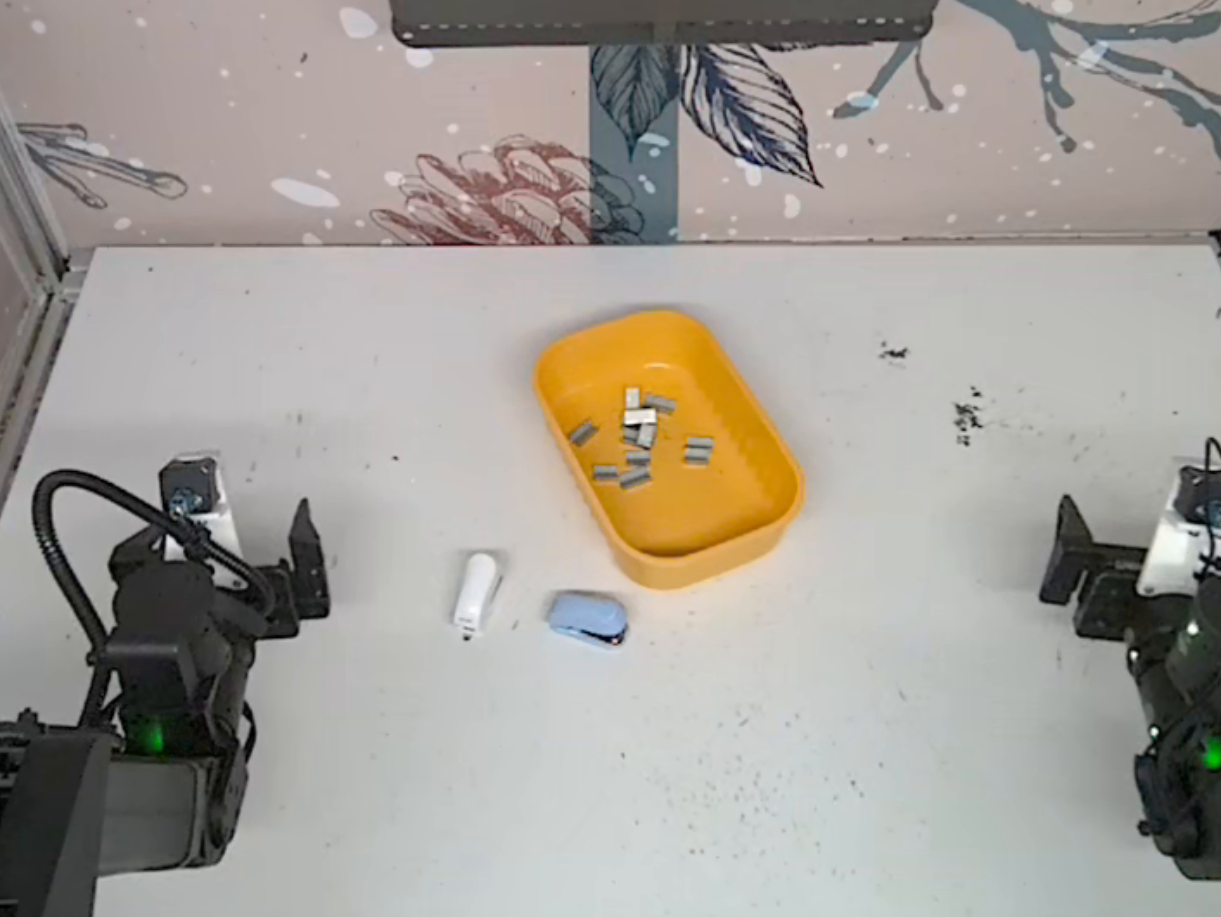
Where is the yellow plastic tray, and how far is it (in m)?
(682, 468), 1.072 m
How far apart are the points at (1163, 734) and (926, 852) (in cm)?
19.9
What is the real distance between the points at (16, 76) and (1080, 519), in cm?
95.6
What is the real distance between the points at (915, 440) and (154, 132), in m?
0.749
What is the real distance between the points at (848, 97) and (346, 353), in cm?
52.0
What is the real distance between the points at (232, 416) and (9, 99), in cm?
35.5
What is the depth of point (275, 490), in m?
1.078
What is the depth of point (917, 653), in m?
0.961
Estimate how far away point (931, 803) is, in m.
0.890
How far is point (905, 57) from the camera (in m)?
1.125
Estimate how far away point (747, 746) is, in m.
0.914
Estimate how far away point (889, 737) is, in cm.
92.5
